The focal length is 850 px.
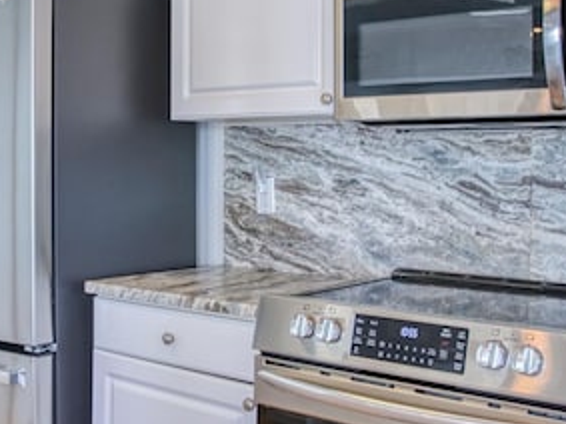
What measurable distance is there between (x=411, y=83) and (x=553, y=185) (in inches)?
18.7

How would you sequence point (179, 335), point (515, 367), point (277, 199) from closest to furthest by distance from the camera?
point (515, 367), point (179, 335), point (277, 199)

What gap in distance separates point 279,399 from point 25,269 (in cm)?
82

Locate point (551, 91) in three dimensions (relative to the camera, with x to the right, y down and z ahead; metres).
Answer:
(0.56, -0.26, 1.93)

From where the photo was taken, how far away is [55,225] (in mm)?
2354

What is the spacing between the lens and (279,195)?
2.77 m

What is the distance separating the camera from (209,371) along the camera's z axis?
2208 millimetres

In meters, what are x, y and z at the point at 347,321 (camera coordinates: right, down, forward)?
(0.13, 0.24, 1.93)

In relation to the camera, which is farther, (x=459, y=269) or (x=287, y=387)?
(x=459, y=269)

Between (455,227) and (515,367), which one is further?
(455,227)

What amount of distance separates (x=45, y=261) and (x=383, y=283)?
3.07ft

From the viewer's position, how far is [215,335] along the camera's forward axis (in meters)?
2.19

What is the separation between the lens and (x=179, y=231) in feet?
9.17

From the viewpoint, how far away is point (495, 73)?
2.02 meters

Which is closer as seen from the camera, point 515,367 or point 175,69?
point 515,367

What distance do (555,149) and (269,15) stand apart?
83cm

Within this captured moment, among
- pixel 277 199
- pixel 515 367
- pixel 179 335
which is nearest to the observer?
pixel 515 367

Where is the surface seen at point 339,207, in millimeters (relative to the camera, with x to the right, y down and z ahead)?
(164, -17, 2657)

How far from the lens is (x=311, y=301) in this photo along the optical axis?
199 cm

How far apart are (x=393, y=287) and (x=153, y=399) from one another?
708mm

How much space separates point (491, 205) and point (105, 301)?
109 centimetres

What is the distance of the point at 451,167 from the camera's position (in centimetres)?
246

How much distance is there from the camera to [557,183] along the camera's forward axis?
2304 millimetres
